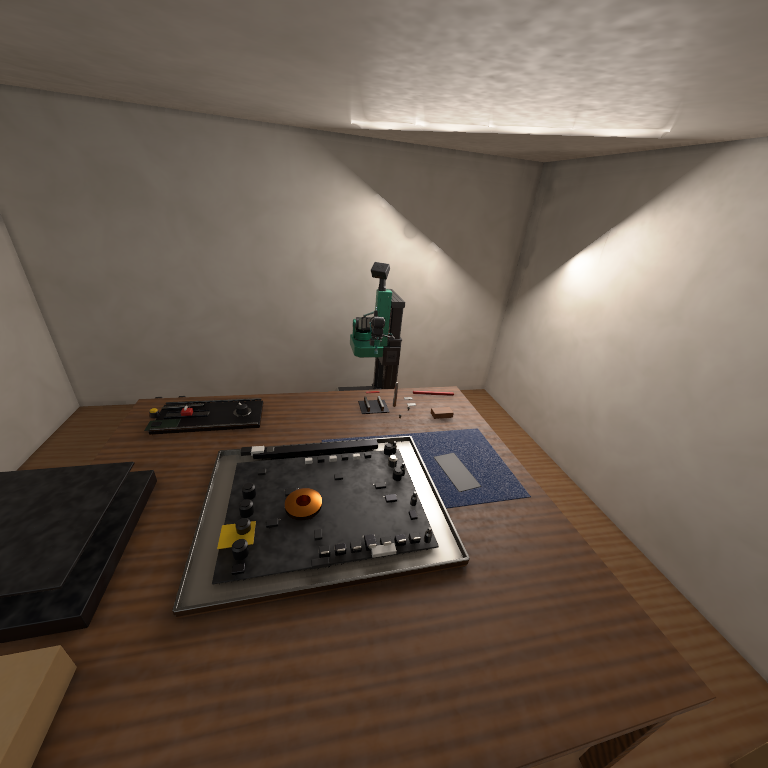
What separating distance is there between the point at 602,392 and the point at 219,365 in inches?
130.61

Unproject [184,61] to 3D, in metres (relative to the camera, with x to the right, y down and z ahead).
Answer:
(-0.813, -1.314, 1.368)

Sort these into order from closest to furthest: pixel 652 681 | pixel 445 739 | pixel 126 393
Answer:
1. pixel 445 739
2. pixel 652 681
3. pixel 126 393

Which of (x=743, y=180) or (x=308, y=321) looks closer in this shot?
(x=743, y=180)

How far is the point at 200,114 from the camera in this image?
234.9cm

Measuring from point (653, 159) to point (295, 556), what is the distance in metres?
2.99

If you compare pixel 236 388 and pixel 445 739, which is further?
pixel 236 388

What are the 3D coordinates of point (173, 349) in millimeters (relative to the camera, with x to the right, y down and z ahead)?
(-1927, -316, 3075)

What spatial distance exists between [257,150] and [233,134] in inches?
6.94

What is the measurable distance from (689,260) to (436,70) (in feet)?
5.83

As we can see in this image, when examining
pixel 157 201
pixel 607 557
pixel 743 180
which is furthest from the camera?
pixel 157 201

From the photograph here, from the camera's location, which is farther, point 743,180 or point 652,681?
point 743,180

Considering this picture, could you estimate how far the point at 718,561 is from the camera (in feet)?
6.06

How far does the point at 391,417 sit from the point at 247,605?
48.56 inches

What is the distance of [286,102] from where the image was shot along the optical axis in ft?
6.06

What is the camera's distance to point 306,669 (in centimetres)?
95.2

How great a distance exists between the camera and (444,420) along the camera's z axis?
2.12 m

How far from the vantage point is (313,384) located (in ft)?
11.73

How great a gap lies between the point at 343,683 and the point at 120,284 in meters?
3.17

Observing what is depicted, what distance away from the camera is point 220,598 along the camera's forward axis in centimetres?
108.0

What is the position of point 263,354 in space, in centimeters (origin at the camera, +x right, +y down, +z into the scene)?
(-118.1, -28.9, 329.1)

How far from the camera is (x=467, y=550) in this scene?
52.27 inches

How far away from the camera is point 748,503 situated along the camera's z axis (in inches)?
67.46
